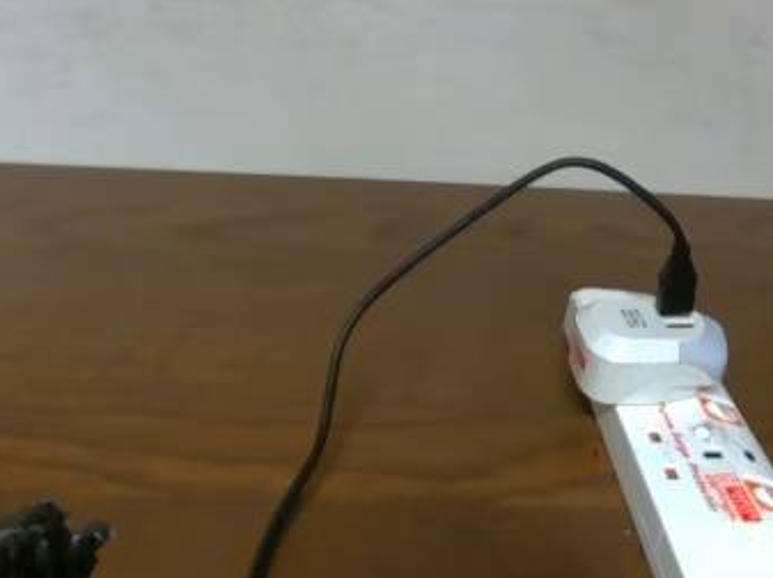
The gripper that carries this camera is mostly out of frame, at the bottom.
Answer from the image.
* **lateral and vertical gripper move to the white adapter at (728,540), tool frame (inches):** 4.4 to the right, 5.0 down
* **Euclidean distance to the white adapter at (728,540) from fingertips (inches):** 8.7
